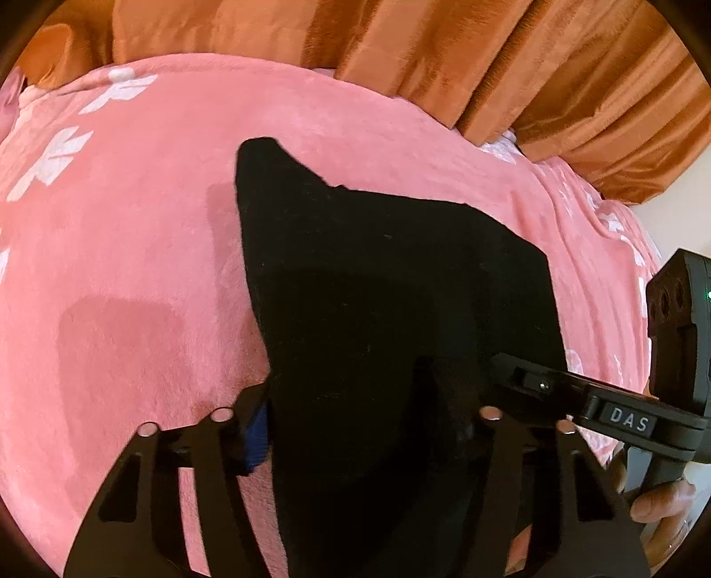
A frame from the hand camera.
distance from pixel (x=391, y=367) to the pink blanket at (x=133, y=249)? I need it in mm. I'd say 164 mm.
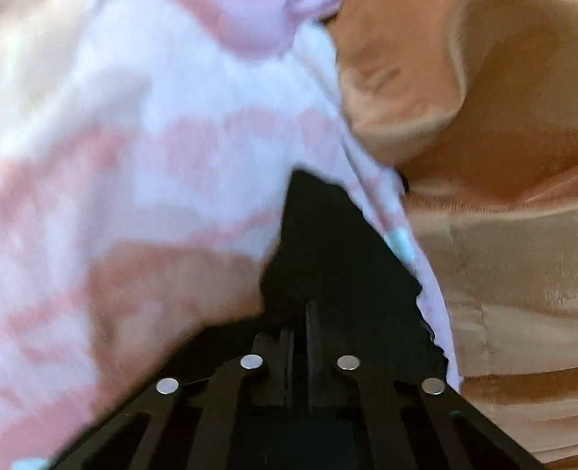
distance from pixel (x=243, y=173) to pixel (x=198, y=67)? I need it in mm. I'd say 106 mm.
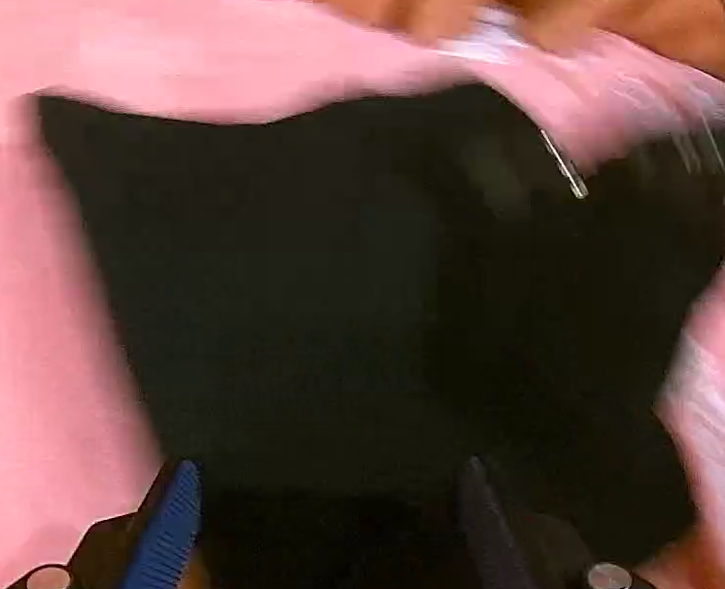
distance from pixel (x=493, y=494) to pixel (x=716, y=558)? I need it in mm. I'd say 202 mm.
